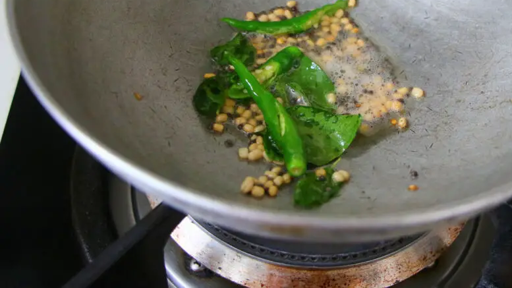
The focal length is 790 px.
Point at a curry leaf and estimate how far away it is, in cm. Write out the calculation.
Pixel: (325, 132)
Opposite edges: (288, 112), (352, 142)
Size in the image = sqrt((352 - 288)^2 + (142 - 112)^2) = 71 px
True size: about 2.6 cm
Distance from the camera = focal length * true size / size in the image = 790 * 2.6 / 71 = 28.9 cm
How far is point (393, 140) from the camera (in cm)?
30.2
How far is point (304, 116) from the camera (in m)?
0.301
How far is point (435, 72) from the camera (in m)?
0.322
